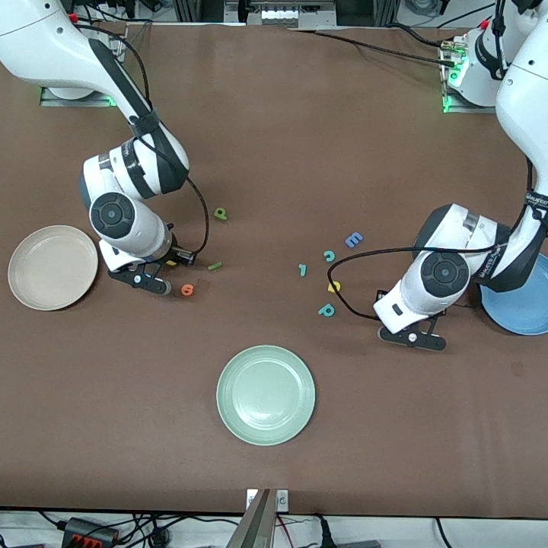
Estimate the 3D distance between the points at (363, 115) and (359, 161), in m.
0.134
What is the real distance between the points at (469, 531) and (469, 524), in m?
0.014
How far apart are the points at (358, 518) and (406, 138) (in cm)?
86.9
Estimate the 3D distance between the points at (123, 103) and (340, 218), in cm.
57.8
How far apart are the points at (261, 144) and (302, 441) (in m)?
0.700
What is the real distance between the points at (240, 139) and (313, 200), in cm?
24.1
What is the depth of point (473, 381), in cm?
103.3
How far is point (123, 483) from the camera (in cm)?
97.7
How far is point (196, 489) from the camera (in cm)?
97.0
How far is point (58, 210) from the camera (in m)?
1.169
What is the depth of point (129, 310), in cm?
108.9
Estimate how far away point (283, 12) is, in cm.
220.2
